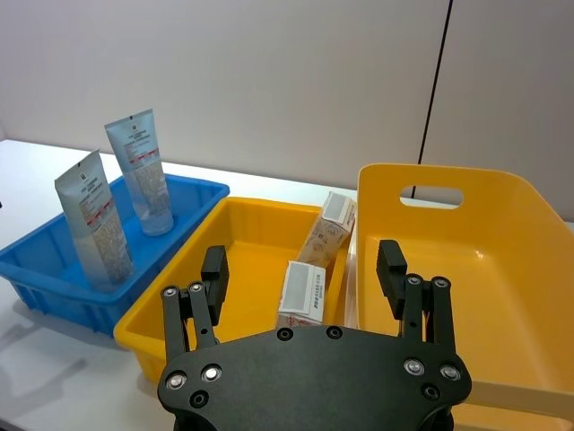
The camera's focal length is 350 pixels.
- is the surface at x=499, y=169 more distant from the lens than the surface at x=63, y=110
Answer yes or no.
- no
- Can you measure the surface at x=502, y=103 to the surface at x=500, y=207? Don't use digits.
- fifteen centimetres
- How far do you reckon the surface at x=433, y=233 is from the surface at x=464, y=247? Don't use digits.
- four centimetres
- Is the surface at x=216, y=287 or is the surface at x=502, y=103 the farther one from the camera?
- the surface at x=502, y=103
